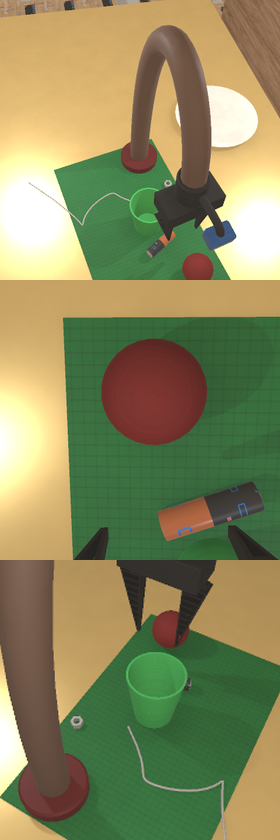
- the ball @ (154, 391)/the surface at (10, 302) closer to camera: the ball @ (154, 391)
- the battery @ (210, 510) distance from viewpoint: 7.7 in
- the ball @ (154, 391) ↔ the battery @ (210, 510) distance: 4.0 in
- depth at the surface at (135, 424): 5.9 in
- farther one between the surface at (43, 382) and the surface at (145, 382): the surface at (43, 382)
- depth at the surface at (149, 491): 8.5 in
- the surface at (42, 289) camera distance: 7.7 in
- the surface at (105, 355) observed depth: 7.9 in
